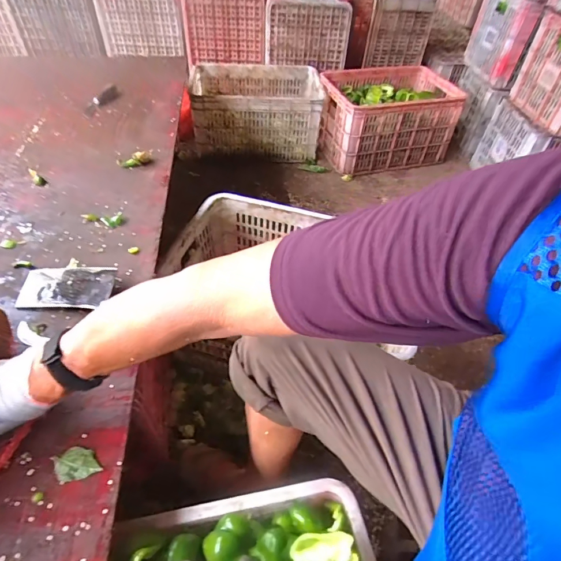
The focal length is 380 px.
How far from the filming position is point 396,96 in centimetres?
150.2

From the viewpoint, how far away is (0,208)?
2.620ft

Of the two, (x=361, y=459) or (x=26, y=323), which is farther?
(x=26, y=323)

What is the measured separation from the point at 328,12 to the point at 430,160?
2.237ft

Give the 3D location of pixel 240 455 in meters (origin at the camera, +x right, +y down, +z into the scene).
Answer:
(-0.082, 0.364, 0.802)

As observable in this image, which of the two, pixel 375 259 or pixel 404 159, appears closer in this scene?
pixel 375 259

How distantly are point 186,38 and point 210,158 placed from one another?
0.53 metres

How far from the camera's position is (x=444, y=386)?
501mm

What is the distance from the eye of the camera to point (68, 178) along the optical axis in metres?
0.87

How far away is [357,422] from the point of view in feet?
1.52

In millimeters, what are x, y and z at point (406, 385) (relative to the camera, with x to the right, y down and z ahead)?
(157, 131, 480)

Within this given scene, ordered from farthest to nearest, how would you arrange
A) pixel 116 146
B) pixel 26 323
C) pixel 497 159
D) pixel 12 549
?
pixel 497 159 → pixel 116 146 → pixel 26 323 → pixel 12 549

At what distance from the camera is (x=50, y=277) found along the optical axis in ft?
2.14

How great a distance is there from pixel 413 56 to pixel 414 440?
1649 mm

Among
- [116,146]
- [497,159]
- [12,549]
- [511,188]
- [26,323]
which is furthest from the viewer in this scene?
[497,159]

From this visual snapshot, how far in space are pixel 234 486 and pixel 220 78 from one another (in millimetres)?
1513

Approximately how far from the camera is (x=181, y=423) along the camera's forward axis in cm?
84.2

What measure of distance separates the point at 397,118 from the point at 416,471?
1.30 metres

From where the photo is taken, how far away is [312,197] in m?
1.43

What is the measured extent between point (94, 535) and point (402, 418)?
367mm

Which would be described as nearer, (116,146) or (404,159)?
(116,146)

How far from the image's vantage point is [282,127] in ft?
4.89

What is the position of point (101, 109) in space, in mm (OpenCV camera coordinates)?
(-507, -483, 1089)
